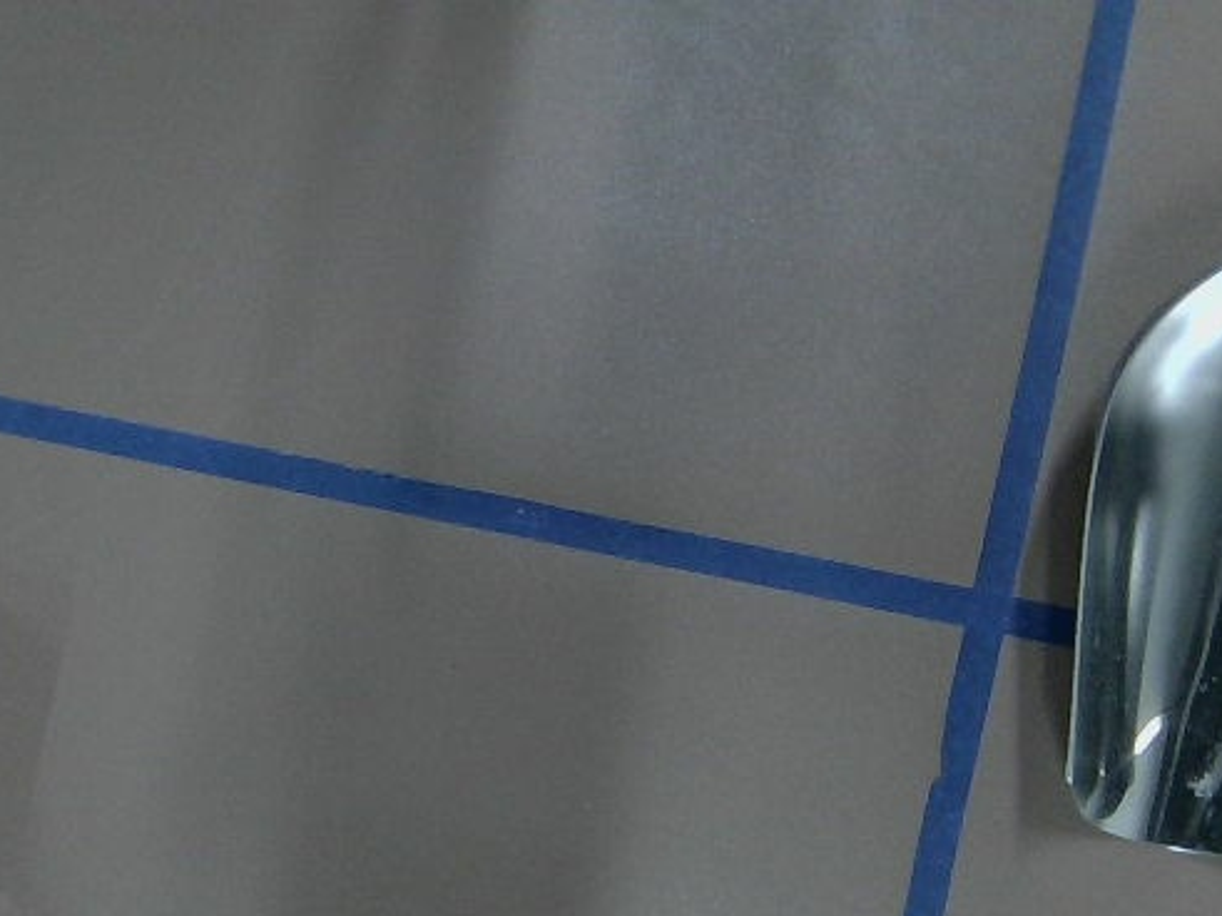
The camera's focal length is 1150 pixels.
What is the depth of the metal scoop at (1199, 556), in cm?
27.0
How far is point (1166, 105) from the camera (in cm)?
28.6
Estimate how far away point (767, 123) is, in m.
0.296
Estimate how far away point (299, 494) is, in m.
0.305
